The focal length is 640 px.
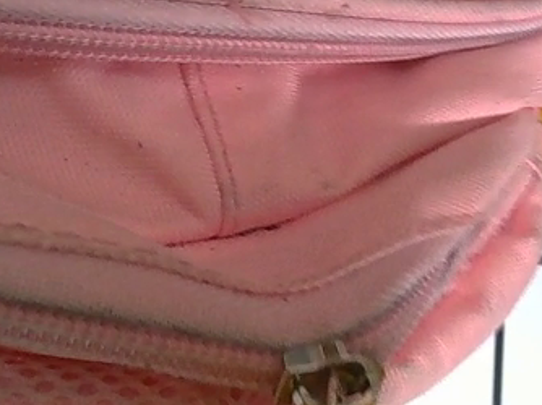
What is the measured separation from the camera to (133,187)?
0.115m

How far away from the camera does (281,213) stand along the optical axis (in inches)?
4.72

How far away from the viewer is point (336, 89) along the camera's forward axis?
0.130 meters

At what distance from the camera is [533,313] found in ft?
0.753

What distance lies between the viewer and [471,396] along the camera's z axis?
0.221 m

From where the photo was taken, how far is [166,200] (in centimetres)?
11.7

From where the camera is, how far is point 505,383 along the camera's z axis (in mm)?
225
